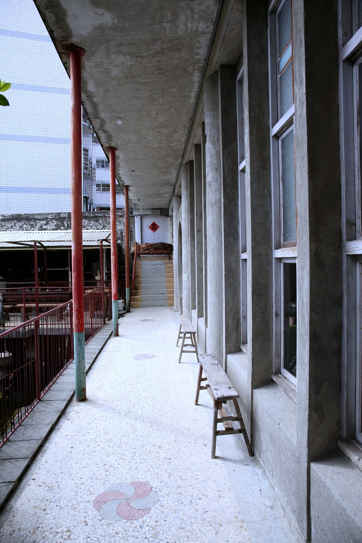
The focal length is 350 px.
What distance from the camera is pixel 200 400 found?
4.04 m

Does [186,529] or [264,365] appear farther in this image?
[264,365]

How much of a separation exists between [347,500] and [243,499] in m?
1.05

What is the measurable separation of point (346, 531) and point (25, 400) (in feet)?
11.2

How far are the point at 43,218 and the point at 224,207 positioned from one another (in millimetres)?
14446

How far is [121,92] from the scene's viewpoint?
5.27 metres

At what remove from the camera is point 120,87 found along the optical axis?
511 centimetres

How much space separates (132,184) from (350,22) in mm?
10300

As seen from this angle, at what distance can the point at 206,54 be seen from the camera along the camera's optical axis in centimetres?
423

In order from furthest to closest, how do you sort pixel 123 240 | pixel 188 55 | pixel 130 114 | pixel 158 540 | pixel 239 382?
pixel 123 240 → pixel 130 114 → pixel 188 55 → pixel 239 382 → pixel 158 540

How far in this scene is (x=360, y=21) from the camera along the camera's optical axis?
1.66 meters

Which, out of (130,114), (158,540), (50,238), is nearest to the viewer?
(158,540)

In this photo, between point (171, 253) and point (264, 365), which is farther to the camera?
point (171, 253)

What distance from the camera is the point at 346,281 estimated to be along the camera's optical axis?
1.75 metres

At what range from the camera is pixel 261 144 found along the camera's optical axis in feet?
9.25

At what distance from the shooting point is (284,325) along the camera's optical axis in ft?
9.11

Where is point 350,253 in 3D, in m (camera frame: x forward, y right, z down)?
(1.71, 0.84, -0.09)

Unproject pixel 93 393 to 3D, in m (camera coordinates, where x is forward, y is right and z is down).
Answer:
(4.34, -1.09, 1.53)

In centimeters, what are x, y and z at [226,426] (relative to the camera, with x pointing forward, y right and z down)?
(294, 39, 133)

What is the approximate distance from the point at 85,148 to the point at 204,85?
26.0 m

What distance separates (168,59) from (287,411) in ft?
13.9

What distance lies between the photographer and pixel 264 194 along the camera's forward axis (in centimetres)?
281

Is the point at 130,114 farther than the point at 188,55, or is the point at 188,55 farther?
the point at 130,114
